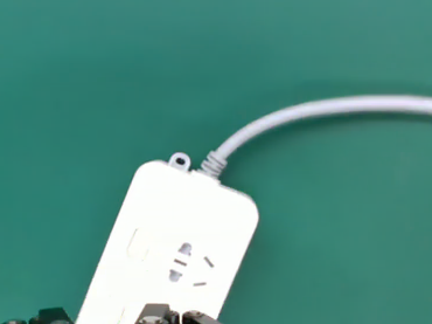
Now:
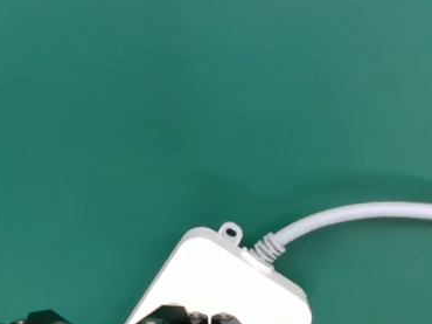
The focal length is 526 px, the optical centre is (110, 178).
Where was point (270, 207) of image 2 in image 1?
[210, 134]
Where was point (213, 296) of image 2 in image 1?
[171, 214]
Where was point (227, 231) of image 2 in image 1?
[176, 160]
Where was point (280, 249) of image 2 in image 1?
[223, 162]
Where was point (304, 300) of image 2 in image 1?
[251, 201]
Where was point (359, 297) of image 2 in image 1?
[303, 197]
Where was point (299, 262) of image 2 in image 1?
[243, 175]
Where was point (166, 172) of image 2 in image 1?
[116, 122]
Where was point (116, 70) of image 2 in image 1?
[58, 43]
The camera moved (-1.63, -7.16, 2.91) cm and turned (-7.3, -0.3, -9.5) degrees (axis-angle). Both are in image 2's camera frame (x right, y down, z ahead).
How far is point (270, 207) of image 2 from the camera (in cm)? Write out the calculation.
In image 1: (210, 134)
Lens distortion: small
Without the rotation = (210, 134) rotated by (7.3, 0.3, 9.5) degrees = (226, 83)
Parallax in y = 83 - 207 = -124 px
Pixels from centre = 83 - 178 = -95 px
Depth = (focal length * move down - pixels from centre * move ahead) / parallax = (526 * (-7.16) - (-95) * 2.91) / (-124) = (-3766.16 - (-276.45)) / (-124) = -3489.71 / (-124) = 28.1 cm
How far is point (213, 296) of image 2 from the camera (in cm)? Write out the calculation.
In image 1: (171, 214)
Lens distortion: small
Without the rotation = (171, 214) rotated by (7.3, 0.3, 9.5) degrees = (172, 157)
Parallax in y = 157 - 296 = -139 px
Pixels from centre = 157 - 178 = -21 px
Depth = (focal length * move down - pixels from centre * move ahead) / parallax = (526 * (-7.16) - (-21) * 2.91) / (-139) = (-3766.16 - (-61.11)) / (-139) = -3705.05 / (-139) = 26.7 cm
